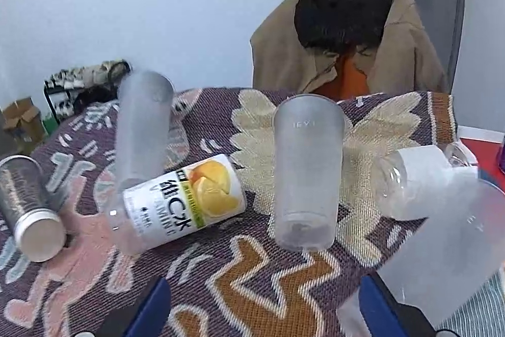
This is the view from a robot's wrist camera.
Which way does the can near [18, 190] travel if it's shoved outward, away from the photo's middle, left or right?
a: left
b: right
a
Viewing this image upside down (turned, not mirrored), which side of the tall frosted grey cup near [310, 125] is the can near [18, 190] on, right or left?
a: left
b: right
b
